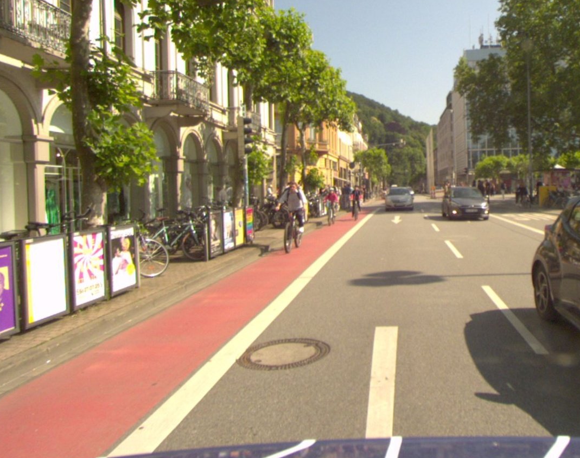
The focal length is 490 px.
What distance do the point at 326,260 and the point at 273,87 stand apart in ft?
27.0

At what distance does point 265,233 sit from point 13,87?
844 centimetres

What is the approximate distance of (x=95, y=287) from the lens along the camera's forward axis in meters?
7.06

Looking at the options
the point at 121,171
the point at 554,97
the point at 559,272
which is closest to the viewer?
the point at 559,272

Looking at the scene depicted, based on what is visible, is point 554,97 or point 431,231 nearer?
point 431,231

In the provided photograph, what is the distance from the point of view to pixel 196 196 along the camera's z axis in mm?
22704

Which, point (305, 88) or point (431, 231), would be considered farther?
point (305, 88)

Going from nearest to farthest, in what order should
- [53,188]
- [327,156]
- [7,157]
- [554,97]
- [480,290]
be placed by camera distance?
[480,290] → [7,157] → [53,188] → [554,97] → [327,156]

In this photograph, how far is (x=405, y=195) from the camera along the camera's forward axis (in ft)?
104

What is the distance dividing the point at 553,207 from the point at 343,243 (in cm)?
1895

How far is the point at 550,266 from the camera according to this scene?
4670 millimetres

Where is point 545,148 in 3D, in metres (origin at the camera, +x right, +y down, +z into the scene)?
(21.64, -6.69, 37.93)

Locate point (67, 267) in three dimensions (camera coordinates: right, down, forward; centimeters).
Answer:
(-246, 42, 651)

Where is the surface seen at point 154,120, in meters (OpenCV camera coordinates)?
(-4.22, -3.64, 17.57)

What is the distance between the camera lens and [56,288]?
6.35 meters

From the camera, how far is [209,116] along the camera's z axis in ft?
65.1

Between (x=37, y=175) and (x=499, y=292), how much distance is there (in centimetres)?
1081

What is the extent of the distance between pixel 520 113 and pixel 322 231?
2460 cm

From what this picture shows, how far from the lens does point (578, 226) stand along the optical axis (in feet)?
14.5

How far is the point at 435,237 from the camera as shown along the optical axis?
15.8m

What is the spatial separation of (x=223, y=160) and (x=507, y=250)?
51.2 ft

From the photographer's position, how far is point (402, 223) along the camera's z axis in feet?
71.8

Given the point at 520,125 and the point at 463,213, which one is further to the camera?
the point at 520,125
